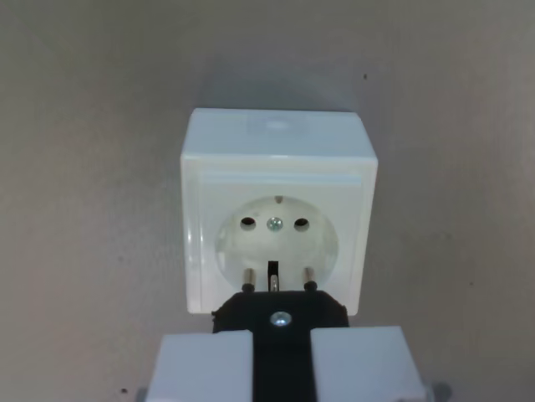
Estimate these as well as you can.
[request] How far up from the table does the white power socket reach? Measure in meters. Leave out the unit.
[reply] 0.051
